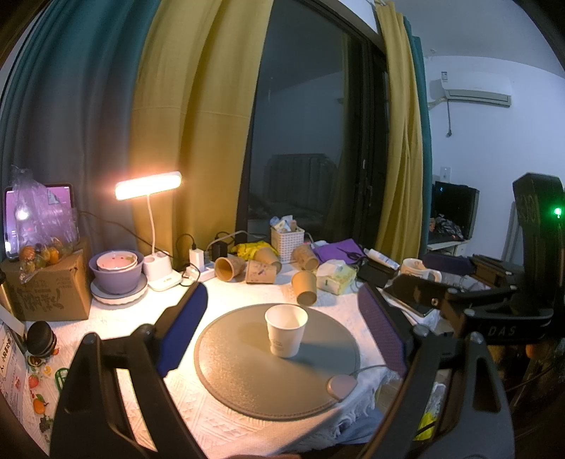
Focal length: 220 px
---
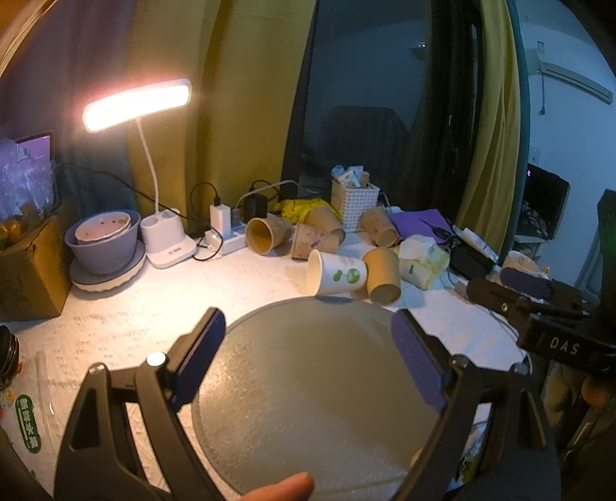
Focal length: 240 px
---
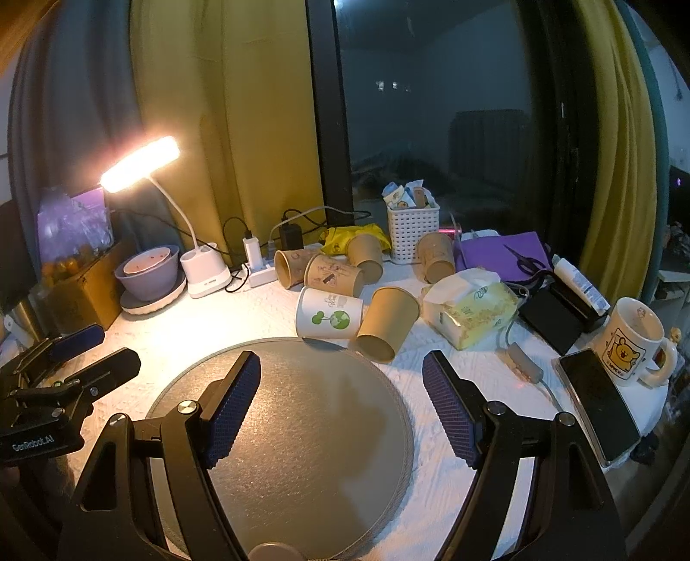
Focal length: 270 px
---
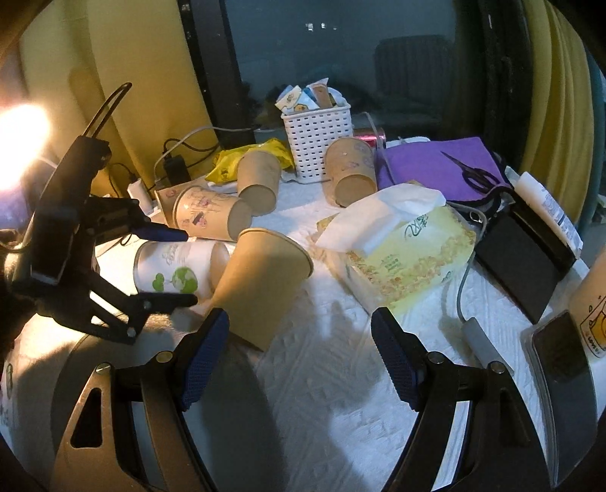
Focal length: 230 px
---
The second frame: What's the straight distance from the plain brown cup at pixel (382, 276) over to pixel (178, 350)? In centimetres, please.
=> That's roughly 31.8 centimeters.
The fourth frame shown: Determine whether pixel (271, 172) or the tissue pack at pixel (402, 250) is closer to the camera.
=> Closer: the tissue pack at pixel (402, 250)
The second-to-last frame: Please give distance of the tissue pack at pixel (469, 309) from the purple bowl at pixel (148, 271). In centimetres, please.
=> Estimated: 55.3 centimeters.
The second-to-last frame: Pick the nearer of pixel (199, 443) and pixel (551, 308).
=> That would be pixel (199, 443).
